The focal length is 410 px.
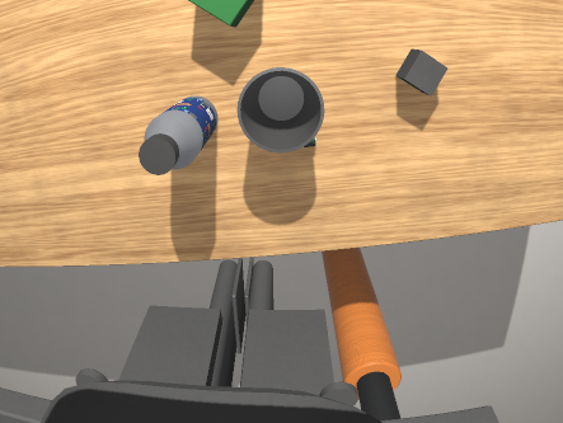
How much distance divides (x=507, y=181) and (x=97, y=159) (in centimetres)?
50.8

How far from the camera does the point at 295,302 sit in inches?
51.47

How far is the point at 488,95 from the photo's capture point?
0.42 meters

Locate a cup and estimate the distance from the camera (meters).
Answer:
(280, 109), 0.426 meters

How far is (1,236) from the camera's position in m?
0.50

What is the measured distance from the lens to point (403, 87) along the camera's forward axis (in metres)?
0.42

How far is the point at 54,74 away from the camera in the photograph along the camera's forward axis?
16.13 inches

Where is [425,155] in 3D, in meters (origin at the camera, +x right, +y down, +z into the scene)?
(0.166, -0.064, 0.449)

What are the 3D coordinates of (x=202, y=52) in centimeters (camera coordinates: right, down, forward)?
(-8.5, -16.7, 40.4)

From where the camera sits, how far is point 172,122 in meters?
0.32

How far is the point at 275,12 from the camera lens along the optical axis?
0.39m

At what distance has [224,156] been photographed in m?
0.45

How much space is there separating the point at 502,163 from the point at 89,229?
530 millimetres

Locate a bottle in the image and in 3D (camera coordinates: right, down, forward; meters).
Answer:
[178,135], at (-0.083, -0.061, 0.318)
